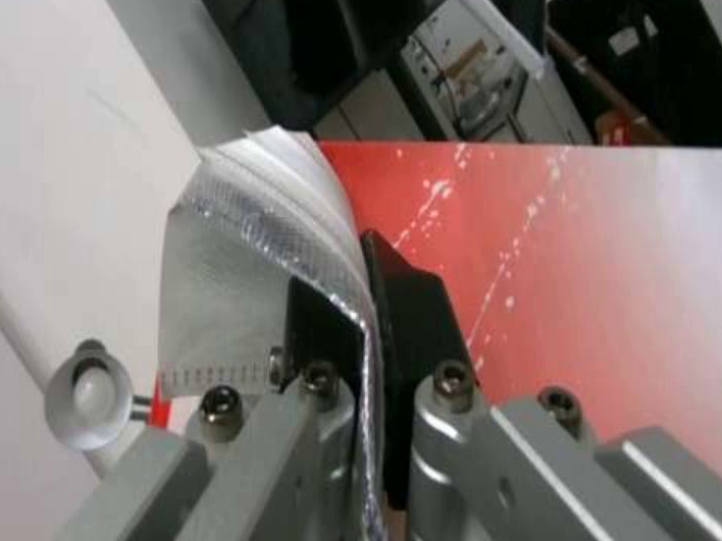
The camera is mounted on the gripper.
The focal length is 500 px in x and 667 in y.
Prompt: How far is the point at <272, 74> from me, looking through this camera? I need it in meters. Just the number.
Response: 0.822

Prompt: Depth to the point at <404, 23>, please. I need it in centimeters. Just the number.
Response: 113.6

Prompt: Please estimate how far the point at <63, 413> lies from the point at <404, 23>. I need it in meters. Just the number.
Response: 0.911

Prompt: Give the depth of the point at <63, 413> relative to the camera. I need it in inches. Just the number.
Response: 27.0

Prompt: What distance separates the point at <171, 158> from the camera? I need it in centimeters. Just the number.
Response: 83.7

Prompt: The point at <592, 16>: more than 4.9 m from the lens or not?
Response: Nope

